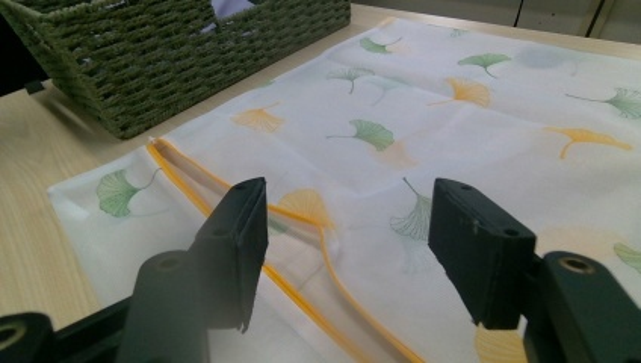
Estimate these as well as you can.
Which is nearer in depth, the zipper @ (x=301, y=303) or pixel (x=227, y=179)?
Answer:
The zipper @ (x=301, y=303).
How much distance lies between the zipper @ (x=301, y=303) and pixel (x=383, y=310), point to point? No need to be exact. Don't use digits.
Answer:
Forty-five millimetres.
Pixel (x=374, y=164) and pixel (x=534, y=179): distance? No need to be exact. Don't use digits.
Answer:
One hundred fifteen millimetres.
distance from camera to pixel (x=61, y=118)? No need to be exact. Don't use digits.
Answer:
Three hundred ninety-three millimetres.
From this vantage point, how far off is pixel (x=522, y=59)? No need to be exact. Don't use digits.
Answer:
Three hundred sixty-five millimetres.
